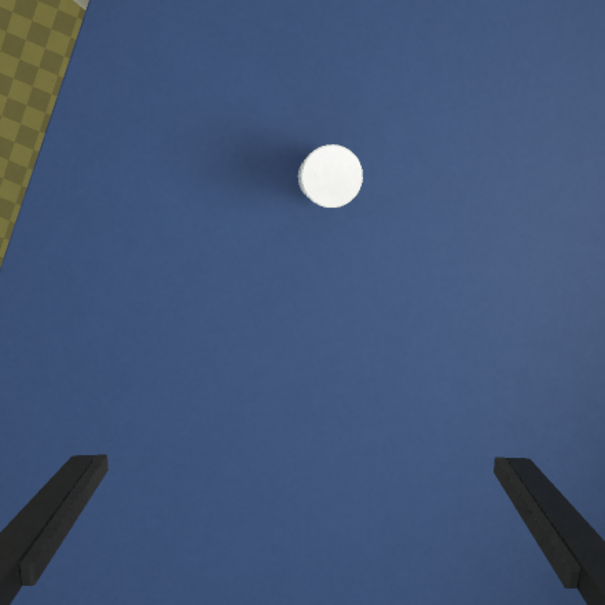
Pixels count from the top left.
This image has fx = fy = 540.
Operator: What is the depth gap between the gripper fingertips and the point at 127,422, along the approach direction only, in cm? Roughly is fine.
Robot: 30
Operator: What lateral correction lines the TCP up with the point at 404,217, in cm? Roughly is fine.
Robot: right by 8
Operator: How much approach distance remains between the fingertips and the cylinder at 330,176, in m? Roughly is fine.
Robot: 0.23
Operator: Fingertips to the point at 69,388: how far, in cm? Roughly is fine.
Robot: 37
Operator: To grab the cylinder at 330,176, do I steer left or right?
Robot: right
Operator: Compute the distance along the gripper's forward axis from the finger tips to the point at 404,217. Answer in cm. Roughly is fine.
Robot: 31
